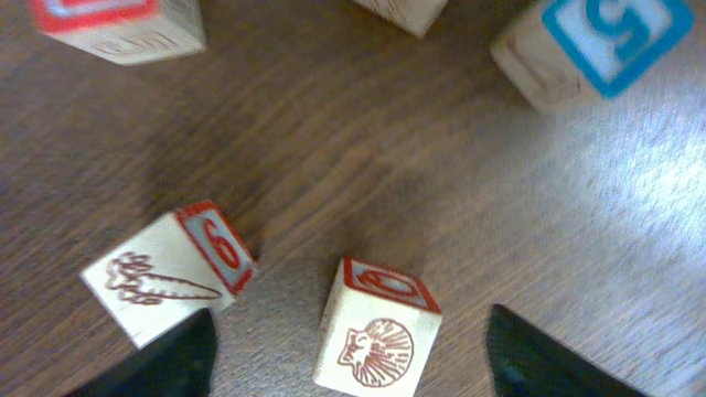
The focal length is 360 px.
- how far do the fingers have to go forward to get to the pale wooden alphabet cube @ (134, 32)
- 3.5 cm from the fingertips.
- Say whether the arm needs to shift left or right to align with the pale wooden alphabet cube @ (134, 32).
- From what I can see, left.
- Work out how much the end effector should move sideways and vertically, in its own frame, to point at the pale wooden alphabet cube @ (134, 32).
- Go 5.8 cm left and 7.1 cm up.
